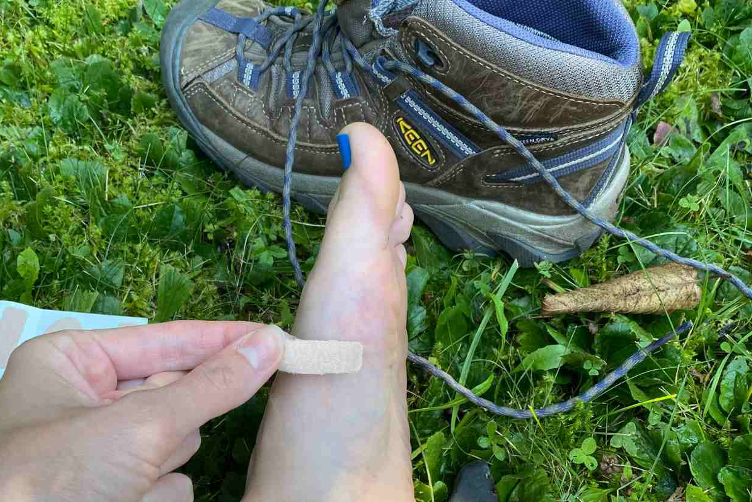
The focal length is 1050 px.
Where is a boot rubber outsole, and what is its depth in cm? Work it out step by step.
Position in the image: (425, 200)
Edges: (164, 85), (581, 251)
Apparent size = √((581 - 164)² + (251 - 85)²) = 449 px
True size ≈ 26.3 cm
Depth = focal length · true size / apparent size = 1050 · 26.3 / 449 = 61.5 cm
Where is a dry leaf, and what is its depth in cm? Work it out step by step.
Position in the image: (633, 293)
Edges: (544, 305), (698, 283)
Apparent size = √((698 - 544)² + (305 - 283)²) = 156 px
True size ≈ 8.8 cm
Depth = focal length · true size / apparent size = 1050 · 8.8 / 156 = 59.2 cm
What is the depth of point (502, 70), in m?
0.536
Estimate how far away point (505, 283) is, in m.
0.602
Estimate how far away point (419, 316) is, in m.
0.596
